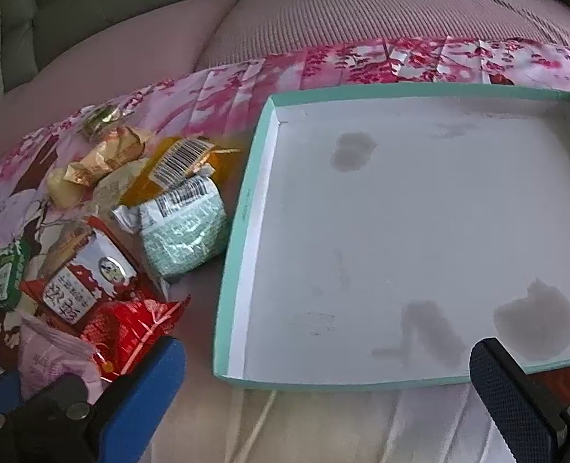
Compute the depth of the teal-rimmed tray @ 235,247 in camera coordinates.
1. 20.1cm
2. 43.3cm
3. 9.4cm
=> 1
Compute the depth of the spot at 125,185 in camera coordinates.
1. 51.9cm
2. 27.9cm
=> 2
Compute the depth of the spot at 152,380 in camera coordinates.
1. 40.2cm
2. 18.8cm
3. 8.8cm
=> 3
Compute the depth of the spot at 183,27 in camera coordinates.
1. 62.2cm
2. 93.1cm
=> 1
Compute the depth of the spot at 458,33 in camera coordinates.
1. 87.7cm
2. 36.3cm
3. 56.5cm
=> 2
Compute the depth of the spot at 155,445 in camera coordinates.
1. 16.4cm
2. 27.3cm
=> 1
